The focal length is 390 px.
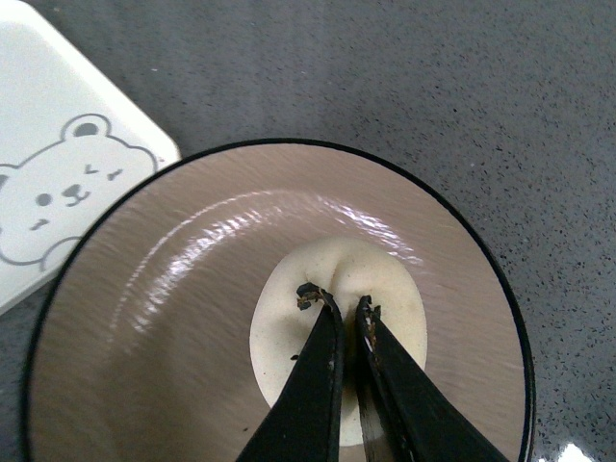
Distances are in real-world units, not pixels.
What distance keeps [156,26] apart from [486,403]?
38.2 centimetres

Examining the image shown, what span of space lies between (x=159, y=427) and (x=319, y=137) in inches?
8.33

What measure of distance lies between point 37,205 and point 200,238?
134 millimetres

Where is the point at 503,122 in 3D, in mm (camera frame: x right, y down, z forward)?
(153, -90, 298)

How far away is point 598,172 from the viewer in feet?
0.915

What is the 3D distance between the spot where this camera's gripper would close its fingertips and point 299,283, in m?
0.015

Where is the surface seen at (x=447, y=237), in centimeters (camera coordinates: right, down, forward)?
(7.2, 0.0, 19.9)

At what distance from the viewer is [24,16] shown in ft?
1.116

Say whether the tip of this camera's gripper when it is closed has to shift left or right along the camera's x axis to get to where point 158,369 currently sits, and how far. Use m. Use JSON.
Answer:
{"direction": "left", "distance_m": 0.081}

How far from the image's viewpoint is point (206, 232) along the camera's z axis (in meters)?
0.212

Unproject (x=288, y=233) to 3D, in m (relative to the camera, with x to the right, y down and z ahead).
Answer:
(-0.011, -0.002, 0.220)

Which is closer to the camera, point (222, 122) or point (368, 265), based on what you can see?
point (368, 265)

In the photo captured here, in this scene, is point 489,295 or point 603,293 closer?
point 489,295

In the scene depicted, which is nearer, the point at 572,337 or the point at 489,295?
the point at 489,295

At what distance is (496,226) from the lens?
0.256m

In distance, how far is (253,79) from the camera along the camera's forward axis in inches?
12.33

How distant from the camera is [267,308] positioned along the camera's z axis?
0.109 metres

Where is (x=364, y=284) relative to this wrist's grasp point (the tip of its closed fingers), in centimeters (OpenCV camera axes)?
(0.6, -0.9, 0.1)

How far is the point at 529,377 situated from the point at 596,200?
171 millimetres

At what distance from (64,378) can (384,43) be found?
33.7 centimetres

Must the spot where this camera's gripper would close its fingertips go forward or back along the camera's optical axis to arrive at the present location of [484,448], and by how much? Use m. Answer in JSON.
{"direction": "back", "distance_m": 0.043}

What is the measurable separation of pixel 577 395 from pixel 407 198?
0.145 m

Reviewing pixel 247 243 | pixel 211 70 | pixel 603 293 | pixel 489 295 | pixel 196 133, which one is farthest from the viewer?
pixel 211 70

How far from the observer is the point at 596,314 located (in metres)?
0.232

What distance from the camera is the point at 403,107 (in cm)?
30.3

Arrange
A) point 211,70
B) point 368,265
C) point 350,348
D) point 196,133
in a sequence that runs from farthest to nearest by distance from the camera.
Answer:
point 211,70
point 196,133
point 368,265
point 350,348

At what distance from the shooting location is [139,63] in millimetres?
321
